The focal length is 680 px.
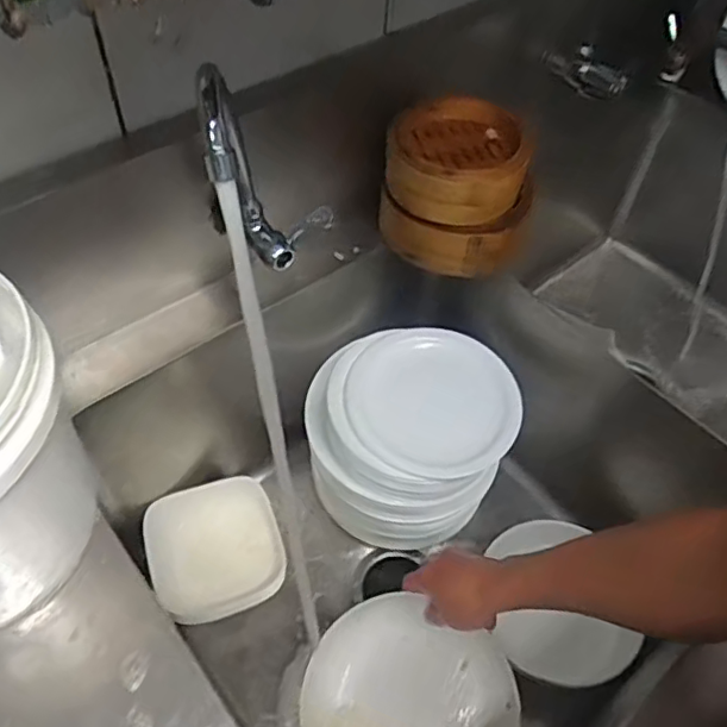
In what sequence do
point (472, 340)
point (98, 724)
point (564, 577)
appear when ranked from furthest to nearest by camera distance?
point (472, 340) → point (564, 577) → point (98, 724)

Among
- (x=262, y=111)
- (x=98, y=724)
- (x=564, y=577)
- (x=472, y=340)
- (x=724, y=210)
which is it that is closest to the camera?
(x=98, y=724)

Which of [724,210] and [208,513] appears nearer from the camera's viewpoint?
[208,513]

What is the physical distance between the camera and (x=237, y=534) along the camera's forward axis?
839 mm

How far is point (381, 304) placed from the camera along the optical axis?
2.870ft

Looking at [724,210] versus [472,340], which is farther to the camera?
[724,210]

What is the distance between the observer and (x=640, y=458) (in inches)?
29.04

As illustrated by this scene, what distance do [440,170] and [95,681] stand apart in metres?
0.53

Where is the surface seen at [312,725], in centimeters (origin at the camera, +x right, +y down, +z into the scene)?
(-5.3, 37.4, 70.4)

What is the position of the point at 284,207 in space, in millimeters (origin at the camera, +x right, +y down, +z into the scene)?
(-92, -183, 795)

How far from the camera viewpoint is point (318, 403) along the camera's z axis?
2.481ft

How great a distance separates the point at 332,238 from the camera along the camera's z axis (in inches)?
30.18

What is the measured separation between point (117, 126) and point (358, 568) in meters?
0.59

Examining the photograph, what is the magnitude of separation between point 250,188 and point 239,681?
21.95 inches

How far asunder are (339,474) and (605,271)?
2.309 feet

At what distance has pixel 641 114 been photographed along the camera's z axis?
1123mm

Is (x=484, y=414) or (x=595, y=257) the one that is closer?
(x=484, y=414)

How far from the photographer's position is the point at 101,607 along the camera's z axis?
515 mm

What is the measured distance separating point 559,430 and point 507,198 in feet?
1.23

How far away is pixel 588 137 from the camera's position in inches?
47.82

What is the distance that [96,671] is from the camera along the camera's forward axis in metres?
0.49

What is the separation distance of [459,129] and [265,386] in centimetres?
39.7

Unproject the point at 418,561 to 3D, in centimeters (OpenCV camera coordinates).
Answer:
(7.1, 25.5, 87.8)
